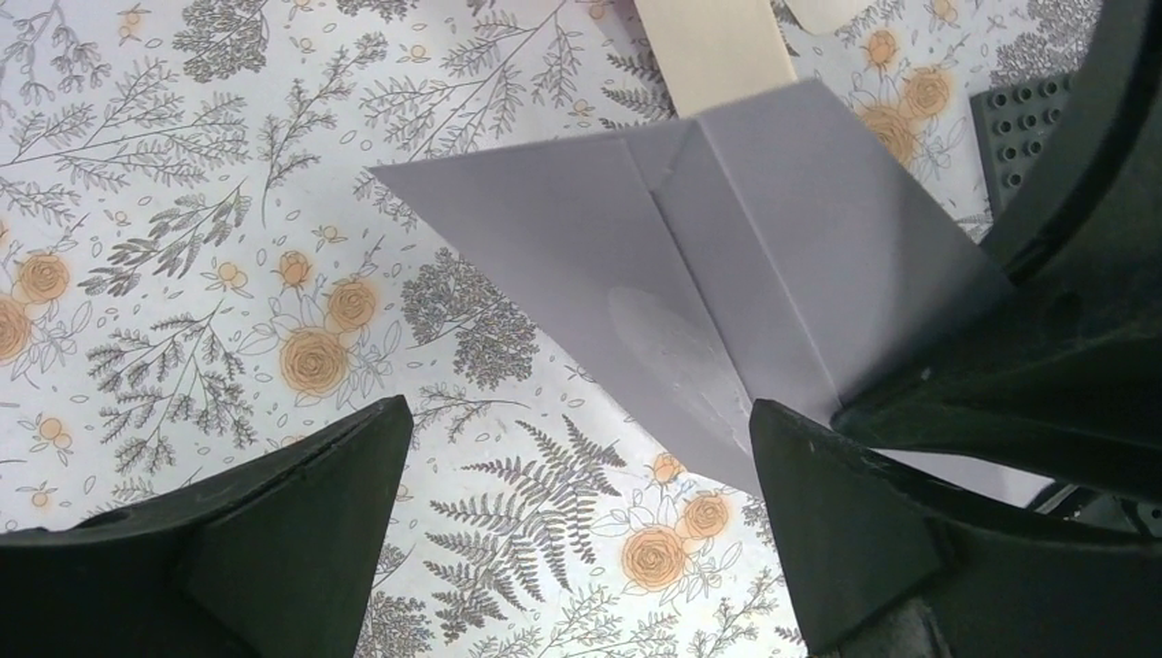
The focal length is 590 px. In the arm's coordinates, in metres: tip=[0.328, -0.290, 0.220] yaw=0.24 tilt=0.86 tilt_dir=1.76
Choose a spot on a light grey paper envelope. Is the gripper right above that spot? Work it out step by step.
Light grey paper envelope: at (720, 247)
Where the gripper would land: (558, 361)
Offset right in the image ~ 0.027 m
Offset up in the image ~ 0.037 m
Image right, in the arm's axes = (cos(yaw), sin(yaw)) = (cos(0.24), sin(0.24)) = (0.971, 0.238)
Image up, in the arm's axes = (-sin(yaw), cos(yaw)) = (-0.238, 0.971)
Move = offset right * image right + offset up * image up = 0.027 * (0.971, 0.238) + 0.037 * (-0.238, 0.971) = (0.017, 0.042) m
Target = tip + move = (0.328, -0.290) + (0.017, 0.042) = (0.345, -0.248) m
Length of the move = sqrt(0.017**2 + 0.042**2) = 0.045 m
Lined up (within 0.02 m)? 0.045 >= 0.02, so no
